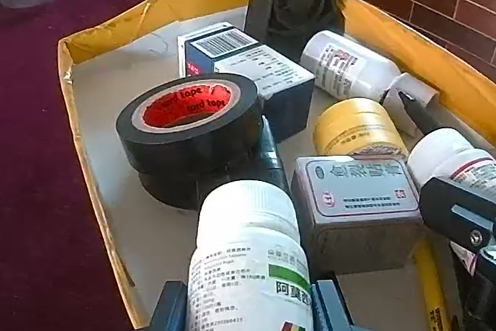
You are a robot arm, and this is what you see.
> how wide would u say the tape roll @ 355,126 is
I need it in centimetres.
3.7 centimetres
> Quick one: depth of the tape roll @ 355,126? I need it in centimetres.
18.3 centimetres
